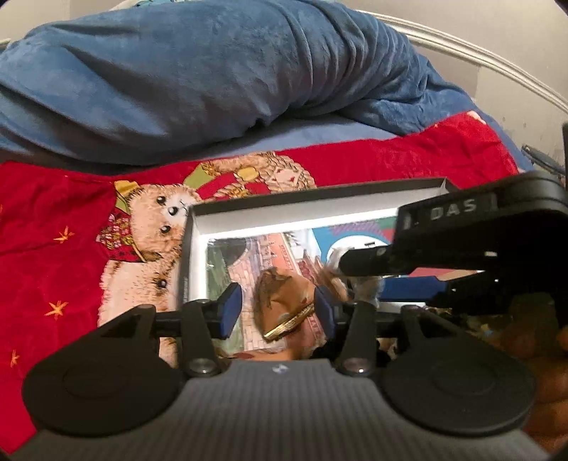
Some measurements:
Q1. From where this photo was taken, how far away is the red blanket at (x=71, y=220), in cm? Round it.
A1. 27 cm.

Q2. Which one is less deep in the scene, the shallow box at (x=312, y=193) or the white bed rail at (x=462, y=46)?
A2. The shallow box.

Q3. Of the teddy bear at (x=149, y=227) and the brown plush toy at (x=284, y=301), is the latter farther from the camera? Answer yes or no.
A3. No.

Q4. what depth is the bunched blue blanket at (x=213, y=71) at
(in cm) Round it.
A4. 34 cm.

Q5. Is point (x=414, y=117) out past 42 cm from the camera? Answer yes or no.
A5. Yes.

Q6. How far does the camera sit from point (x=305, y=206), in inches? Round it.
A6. 11 in.

